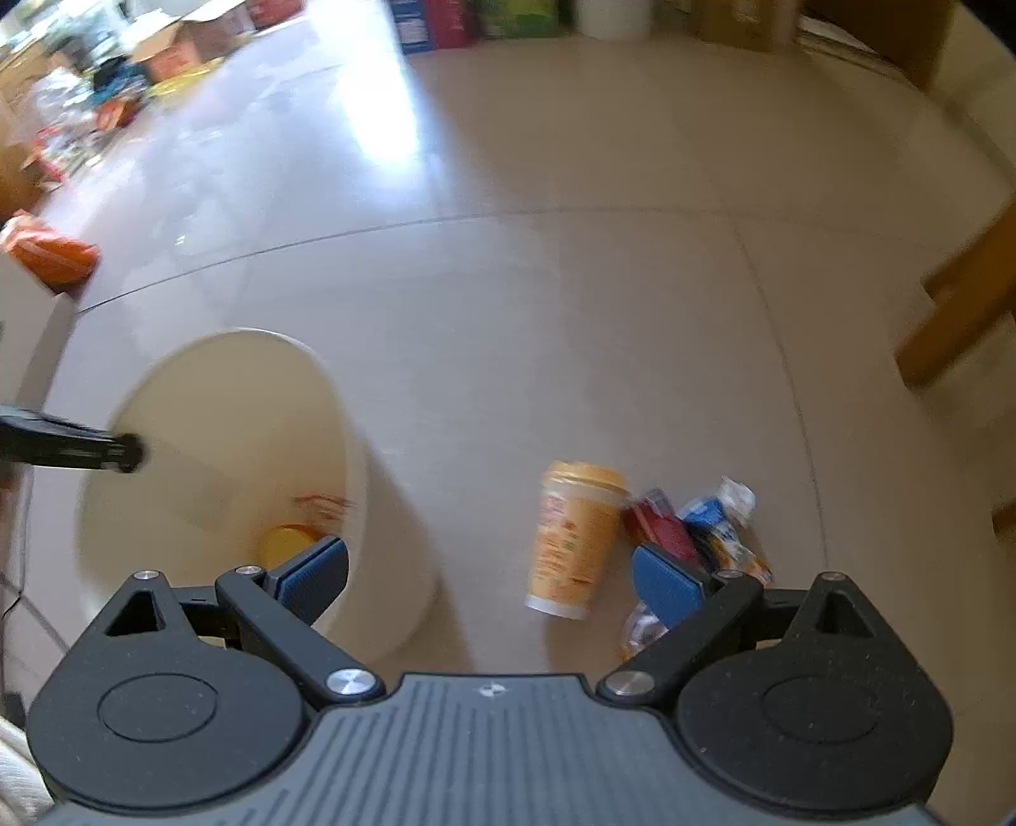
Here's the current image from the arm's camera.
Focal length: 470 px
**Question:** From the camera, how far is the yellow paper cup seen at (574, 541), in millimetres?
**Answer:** The yellow paper cup seen at (574, 541) sits about 409 mm away.

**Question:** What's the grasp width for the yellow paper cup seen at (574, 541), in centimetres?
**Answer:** My estimate is 7.4 cm.

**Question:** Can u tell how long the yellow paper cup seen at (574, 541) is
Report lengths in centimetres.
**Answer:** Roughly 14.1 cm.

